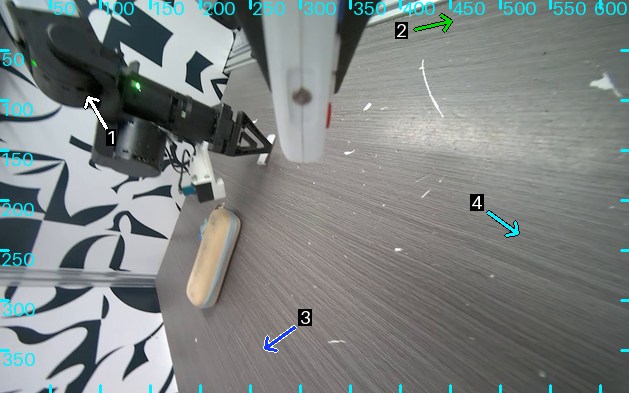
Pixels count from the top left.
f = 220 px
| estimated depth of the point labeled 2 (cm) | 24 |
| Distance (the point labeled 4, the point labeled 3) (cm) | 31 |
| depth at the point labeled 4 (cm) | 16 |
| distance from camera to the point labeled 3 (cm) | 31 |
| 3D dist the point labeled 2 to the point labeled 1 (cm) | 42 |
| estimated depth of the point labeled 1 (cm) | 26 |
